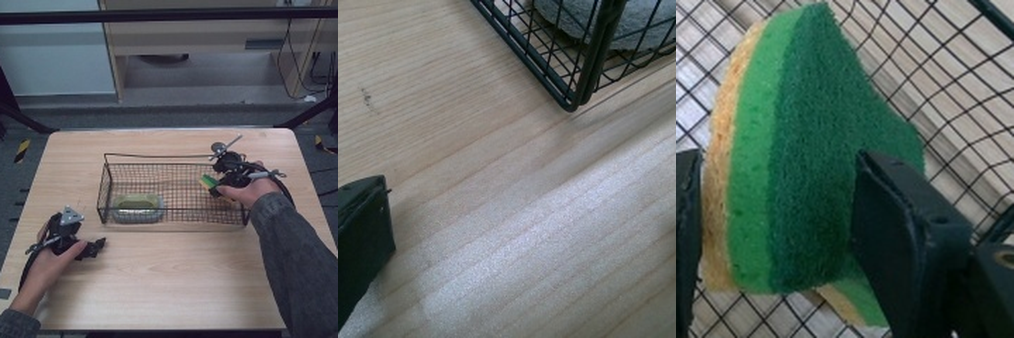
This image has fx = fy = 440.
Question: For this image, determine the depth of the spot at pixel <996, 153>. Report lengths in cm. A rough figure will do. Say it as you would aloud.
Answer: Twenty-one centimetres.

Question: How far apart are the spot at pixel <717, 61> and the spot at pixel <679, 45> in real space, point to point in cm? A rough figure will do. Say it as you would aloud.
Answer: Two centimetres.

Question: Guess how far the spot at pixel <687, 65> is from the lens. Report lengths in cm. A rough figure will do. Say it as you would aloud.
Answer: Nineteen centimetres.

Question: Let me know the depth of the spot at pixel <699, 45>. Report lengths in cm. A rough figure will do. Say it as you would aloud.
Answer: Nineteen centimetres.

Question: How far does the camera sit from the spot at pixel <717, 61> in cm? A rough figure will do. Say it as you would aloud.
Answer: Nineteen centimetres.

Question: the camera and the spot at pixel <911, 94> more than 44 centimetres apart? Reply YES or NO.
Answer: NO.

